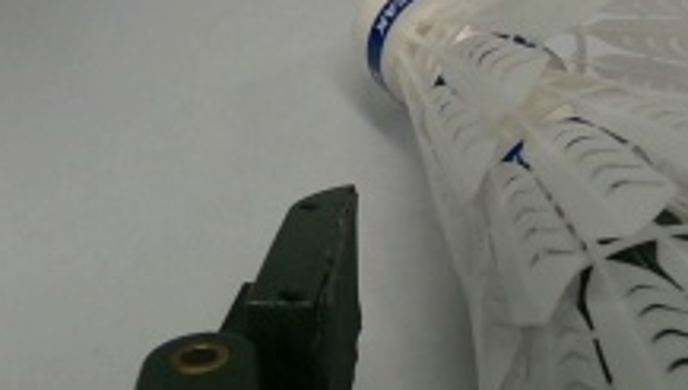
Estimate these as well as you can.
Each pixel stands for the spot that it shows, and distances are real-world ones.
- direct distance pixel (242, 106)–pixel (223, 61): 0.017 meters
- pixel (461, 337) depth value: 0.123 meters
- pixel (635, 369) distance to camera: 0.065 meters
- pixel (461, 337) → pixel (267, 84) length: 0.079 meters
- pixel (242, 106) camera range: 0.164 meters
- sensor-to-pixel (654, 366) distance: 0.064 meters
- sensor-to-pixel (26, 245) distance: 0.147 meters
